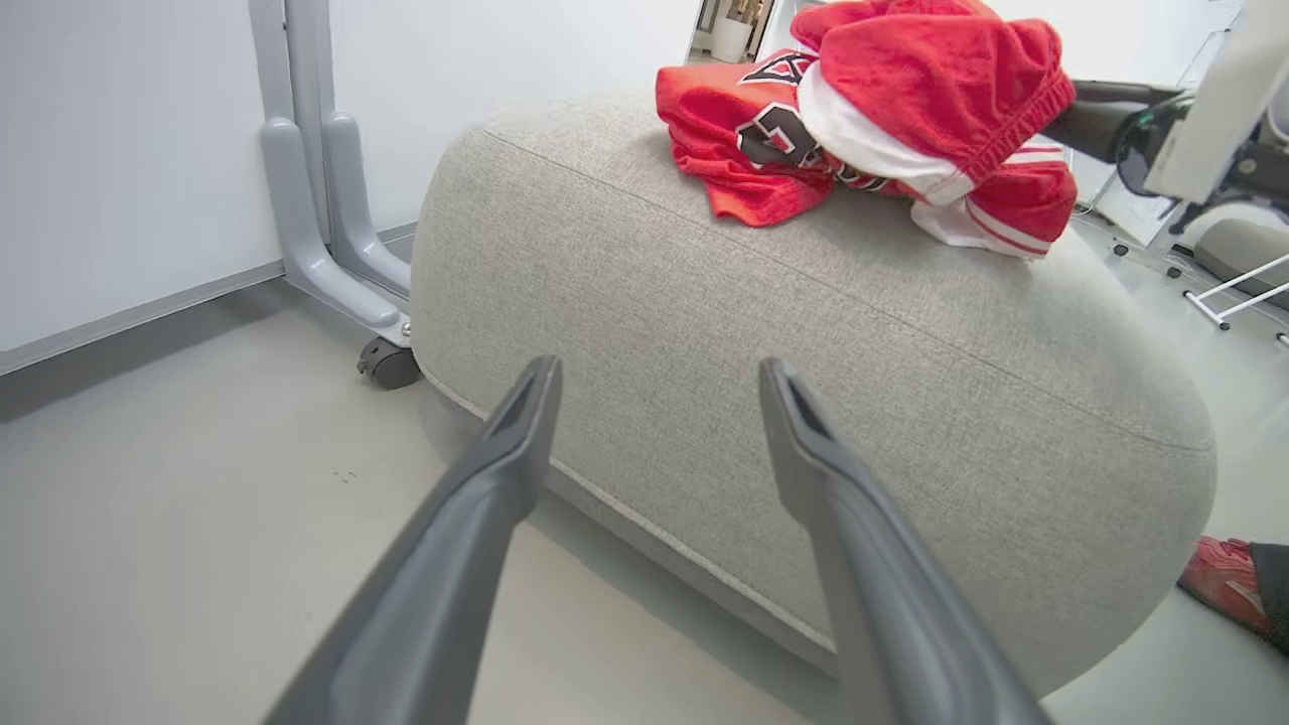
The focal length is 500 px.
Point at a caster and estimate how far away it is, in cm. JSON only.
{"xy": [387, 364], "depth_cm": 52.8}
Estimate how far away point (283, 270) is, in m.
0.563
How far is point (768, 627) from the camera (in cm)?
36.8
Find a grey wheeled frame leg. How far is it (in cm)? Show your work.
Location: (360, 250)
Endpoints: (323, 128), (381, 285)
Size in pixels = sqrt((381 - 323)**2 + (285 - 128)**2) = 167 px
Real size ~ 18.1 cm
Depth = focal length * real size / size in pixels = 500 * 18.1 / 167 = 54.2 cm
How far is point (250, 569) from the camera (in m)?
0.369
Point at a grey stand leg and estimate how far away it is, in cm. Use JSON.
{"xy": [315, 273], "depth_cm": 55.2}
